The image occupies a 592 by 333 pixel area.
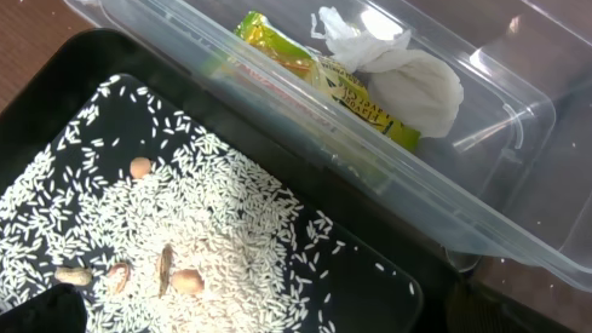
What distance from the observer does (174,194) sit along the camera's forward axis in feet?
0.791

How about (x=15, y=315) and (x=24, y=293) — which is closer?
(x=15, y=315)

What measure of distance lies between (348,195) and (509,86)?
0.144m

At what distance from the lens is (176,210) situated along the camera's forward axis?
0.784 feet

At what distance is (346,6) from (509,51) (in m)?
0.110

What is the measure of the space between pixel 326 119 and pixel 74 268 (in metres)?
0.178

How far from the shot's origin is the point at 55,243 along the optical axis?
0.742 ft

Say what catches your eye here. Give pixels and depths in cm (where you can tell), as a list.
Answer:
- tissue [404, 73]: 23.8 cm
- clear tub [551, 103]
- snack wrapper [321, 73]: 24.4 cm

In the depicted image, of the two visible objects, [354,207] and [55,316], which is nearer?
[55,316]

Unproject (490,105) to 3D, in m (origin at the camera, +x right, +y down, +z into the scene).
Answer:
(0.132, -0.041, 0.278)

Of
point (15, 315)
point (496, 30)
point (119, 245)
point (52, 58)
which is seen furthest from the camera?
point (496, 30)

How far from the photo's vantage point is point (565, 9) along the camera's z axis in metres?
0.211

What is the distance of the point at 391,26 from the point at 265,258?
0.181 m

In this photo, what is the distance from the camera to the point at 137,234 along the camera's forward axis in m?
0.233

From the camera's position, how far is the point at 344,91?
0.782 feet

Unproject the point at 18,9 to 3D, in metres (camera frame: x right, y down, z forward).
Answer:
(-0.192, -0.109, 0.254)

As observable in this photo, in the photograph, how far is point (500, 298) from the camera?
7.9 cm

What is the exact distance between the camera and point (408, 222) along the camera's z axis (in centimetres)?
24.3
